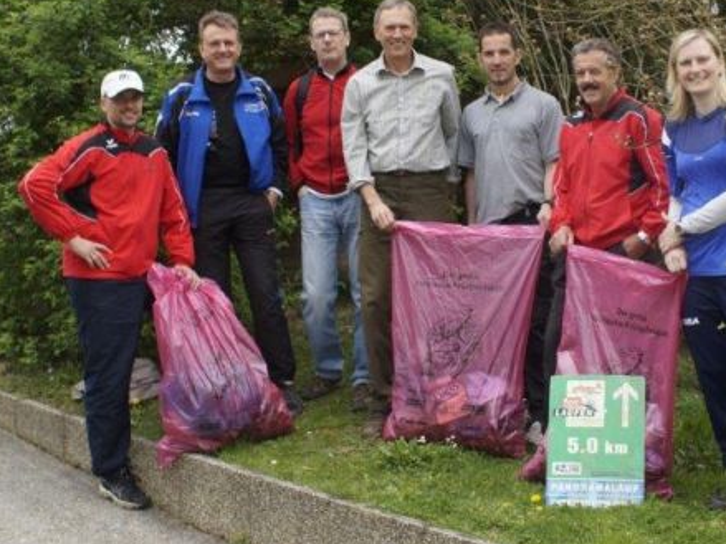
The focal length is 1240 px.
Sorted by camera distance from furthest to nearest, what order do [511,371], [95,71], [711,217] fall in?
[95,71], [511,371], [711,217]

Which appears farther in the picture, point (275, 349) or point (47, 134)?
point (47, 134)

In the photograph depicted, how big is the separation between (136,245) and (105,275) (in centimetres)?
20

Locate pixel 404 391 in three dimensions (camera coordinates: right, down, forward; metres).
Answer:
(0.19, 0.55, 5.74)

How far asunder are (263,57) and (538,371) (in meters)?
3.39

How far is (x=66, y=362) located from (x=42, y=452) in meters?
1.12

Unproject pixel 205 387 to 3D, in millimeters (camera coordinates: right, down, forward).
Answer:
(-709, 524, 5732)

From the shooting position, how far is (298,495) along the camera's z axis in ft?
16.8

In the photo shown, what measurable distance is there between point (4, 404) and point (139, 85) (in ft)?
8.69

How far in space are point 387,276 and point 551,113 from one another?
111cm

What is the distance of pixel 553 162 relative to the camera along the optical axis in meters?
5.74

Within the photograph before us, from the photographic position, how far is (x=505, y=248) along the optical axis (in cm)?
551

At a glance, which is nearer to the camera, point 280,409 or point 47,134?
point 280,409

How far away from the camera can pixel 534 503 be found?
4.82 meters

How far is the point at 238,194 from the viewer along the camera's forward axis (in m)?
6.30

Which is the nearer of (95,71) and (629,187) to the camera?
(629,187)

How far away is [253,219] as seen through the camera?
6.32 m

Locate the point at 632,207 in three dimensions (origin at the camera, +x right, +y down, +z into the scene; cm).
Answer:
(114, -27, 516)

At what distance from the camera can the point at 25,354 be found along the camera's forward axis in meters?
8.03

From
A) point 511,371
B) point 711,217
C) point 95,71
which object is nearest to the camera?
point 711,217

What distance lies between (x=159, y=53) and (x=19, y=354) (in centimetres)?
216

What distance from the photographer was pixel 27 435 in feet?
23.9

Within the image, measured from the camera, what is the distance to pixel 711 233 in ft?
15.2
